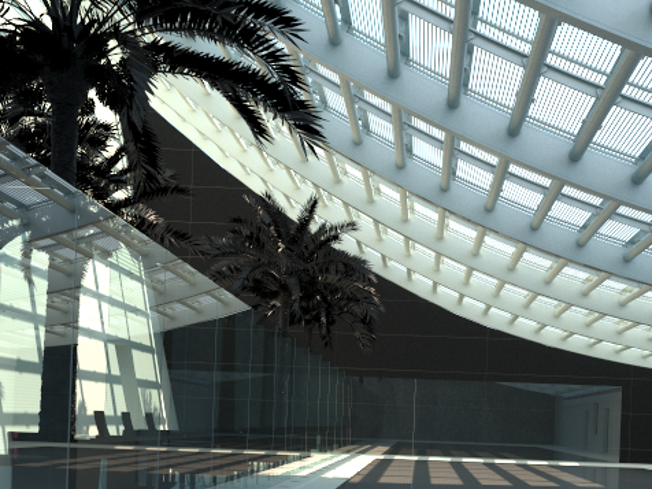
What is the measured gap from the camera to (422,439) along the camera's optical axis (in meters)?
40.0

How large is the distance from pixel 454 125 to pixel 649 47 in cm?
634

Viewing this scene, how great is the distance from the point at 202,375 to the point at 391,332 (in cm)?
2905

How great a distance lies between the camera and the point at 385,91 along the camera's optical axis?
57.9 feet

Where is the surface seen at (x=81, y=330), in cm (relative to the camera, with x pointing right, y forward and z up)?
(-172, 863, -62)

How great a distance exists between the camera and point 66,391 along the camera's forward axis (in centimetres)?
826

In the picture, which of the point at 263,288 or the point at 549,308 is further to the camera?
the point at 549,308

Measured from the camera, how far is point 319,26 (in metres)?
17.9

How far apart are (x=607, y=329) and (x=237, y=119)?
1261 centimetres

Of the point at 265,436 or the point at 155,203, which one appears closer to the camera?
the point at 265,436

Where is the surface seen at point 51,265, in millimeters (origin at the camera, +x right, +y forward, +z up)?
(-1762, 7962, -152)

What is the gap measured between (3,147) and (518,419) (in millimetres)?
34421

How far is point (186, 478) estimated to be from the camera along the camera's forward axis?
12.4m

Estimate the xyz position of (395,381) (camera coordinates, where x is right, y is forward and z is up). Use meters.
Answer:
(2.34, 40.39, -4.64)

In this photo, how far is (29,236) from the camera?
7.54 meters

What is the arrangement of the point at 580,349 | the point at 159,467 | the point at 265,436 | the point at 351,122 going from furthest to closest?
the point at 580,349 → the point at 351,122 → the point at 265,436 → the point at 159,467

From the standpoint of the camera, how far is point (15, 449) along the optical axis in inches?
285

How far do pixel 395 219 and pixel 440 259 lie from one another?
400 centimetres

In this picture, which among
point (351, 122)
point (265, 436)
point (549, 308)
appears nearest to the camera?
point (265, 436)

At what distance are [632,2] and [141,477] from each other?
624cm

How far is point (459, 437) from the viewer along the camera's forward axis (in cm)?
3994

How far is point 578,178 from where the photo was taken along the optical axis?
17252 millimetres

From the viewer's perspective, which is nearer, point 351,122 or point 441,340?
point 351,122
